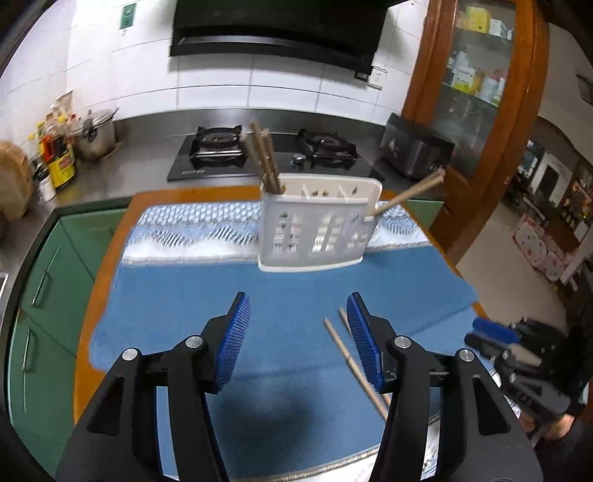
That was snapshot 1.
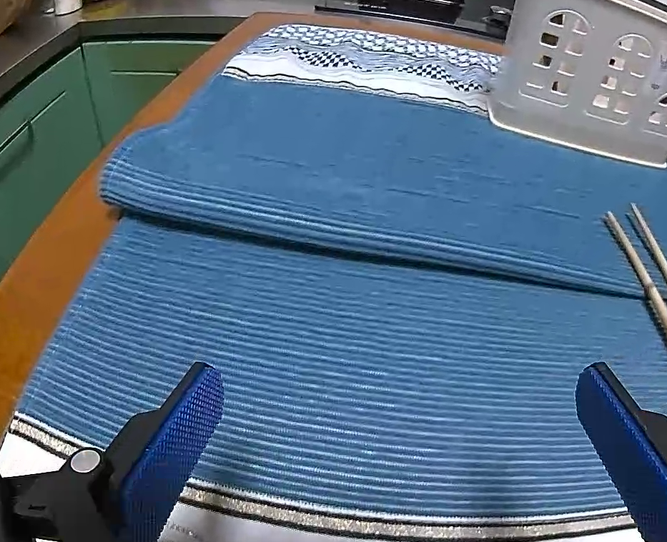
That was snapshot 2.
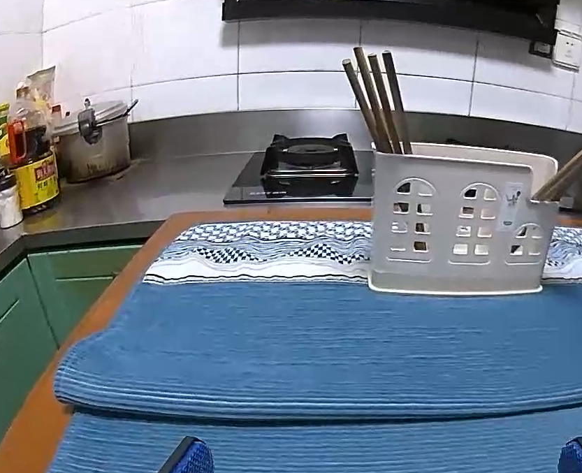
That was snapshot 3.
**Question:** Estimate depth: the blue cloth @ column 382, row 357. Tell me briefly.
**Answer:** Depth: 32.9 cm.

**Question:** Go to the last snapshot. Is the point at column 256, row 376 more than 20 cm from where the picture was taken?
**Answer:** Yes

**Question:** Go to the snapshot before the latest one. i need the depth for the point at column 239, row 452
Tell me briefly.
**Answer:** Roughly 17.6 cm from the viewpoint.

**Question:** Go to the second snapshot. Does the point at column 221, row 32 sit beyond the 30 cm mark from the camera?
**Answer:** Yes

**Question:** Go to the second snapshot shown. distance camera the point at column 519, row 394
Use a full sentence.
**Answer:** The camera is 19.7 cm from the point at column 519, row 394.

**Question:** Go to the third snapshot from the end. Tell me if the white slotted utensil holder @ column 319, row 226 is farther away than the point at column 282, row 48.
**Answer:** No

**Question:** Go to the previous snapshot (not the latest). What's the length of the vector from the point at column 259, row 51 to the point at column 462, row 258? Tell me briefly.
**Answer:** Estimated: 32.3 cm.

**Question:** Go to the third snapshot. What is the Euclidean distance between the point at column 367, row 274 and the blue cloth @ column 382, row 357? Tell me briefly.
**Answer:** Roughly 14.1 cm in a straight line.

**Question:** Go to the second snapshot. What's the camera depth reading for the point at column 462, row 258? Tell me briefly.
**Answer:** Estimated at 23.9 cm.

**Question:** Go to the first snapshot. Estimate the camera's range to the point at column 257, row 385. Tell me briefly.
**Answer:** 23.9 cm.

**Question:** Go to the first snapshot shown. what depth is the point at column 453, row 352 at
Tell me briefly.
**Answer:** Estimated at 29.4 cm.

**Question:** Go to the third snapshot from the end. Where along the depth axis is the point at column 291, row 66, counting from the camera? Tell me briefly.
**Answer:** About 80.5 cm.

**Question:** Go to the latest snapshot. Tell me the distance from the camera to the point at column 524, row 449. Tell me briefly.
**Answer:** Maybe 23.3 cm.

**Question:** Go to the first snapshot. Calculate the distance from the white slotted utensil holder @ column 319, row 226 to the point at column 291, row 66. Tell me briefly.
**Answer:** Looks like 89.6 cm.

